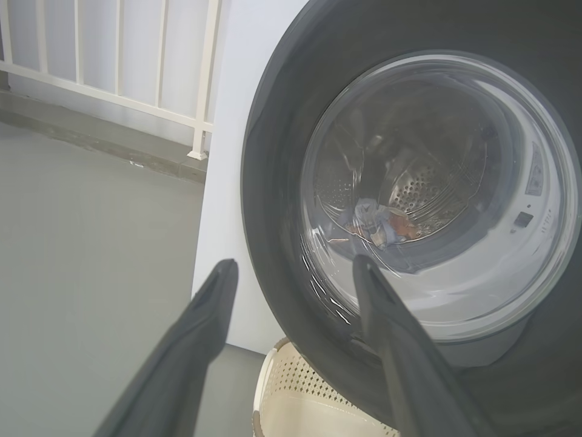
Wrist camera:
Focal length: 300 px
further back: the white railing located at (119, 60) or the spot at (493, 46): The white railing located at (119, 60)
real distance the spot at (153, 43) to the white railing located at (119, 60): 15.6 centimeters
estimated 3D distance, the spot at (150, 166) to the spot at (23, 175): 40.9 centimeters
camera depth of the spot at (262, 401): 43.2 centimeters
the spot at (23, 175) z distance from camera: 101.2 centimeters
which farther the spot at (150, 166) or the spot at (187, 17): The spot at (150, 166)
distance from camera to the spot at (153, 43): 105.4 centimeters
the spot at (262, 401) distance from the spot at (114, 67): 125.7 centimeters
